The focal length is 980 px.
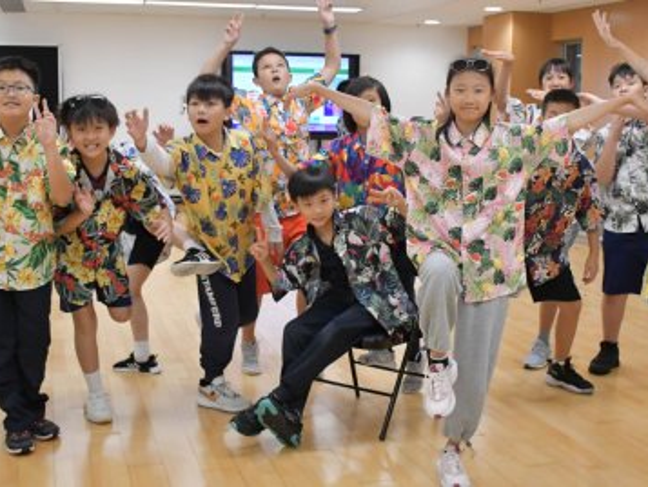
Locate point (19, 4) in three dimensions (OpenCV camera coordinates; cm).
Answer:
(-338, -265, 1099)

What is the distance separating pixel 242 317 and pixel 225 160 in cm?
71

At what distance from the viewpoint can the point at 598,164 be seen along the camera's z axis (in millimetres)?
4439

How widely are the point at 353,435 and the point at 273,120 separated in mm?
1631

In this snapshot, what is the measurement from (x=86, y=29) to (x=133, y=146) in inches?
357

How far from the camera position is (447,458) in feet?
10.7

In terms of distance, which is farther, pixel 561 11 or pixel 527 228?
pixel 561 11

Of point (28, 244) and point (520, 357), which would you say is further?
point (520, 357)

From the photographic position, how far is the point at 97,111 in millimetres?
3508

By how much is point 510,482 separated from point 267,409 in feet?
2.92

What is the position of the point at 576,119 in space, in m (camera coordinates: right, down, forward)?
(0.79, -0.39, 3.06)

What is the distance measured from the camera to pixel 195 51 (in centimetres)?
1274

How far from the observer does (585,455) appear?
11.8 ft

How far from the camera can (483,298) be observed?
3.03m

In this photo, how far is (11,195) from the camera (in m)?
3.39

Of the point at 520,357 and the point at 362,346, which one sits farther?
the point at 520,357

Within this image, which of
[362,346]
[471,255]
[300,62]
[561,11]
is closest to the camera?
[471,255]

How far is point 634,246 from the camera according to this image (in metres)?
4.46

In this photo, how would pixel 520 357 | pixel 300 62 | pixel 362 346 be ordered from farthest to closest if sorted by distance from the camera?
pixel 300 62 > pixel 520 357 > pixel 362 346

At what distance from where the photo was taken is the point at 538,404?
4.23m

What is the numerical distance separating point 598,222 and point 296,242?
54.2 inches

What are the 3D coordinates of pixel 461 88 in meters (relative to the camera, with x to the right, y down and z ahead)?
(0.43, -0.48, 3.04)

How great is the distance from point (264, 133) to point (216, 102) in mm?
292
